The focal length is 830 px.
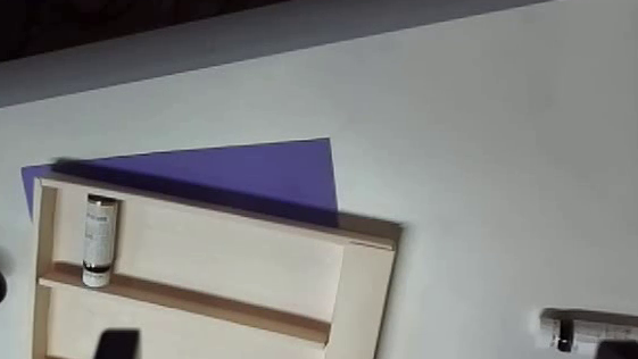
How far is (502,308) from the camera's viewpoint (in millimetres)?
632

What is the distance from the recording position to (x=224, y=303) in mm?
662

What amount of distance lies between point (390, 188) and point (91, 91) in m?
0.24

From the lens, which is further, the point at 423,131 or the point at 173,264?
the point at 173,264

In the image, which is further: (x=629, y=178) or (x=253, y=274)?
(x=253, y=274)

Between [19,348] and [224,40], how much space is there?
1.080 ft

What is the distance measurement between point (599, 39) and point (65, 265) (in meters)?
0.43

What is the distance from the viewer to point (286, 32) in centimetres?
62.2

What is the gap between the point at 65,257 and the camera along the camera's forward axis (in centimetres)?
67.4

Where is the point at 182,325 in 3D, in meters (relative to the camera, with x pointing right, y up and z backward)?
(-0.112, -0.120, -0.671)

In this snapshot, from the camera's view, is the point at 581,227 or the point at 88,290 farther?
the point at 88,290

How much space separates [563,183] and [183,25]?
0.970 ft

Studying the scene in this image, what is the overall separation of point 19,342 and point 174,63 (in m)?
0.29

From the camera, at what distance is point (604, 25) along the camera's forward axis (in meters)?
0.58

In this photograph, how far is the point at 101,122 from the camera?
0.65m

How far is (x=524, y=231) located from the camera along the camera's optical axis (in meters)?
0.62

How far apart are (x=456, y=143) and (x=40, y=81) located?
12.82 inches

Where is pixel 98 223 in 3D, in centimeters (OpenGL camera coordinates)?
(-17.4, -3.4, -64.1)

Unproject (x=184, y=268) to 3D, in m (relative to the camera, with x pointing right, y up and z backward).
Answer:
(-0.108, -0.072, -0.661)

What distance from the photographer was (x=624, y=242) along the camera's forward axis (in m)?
0.61

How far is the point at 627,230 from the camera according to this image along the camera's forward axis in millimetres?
608
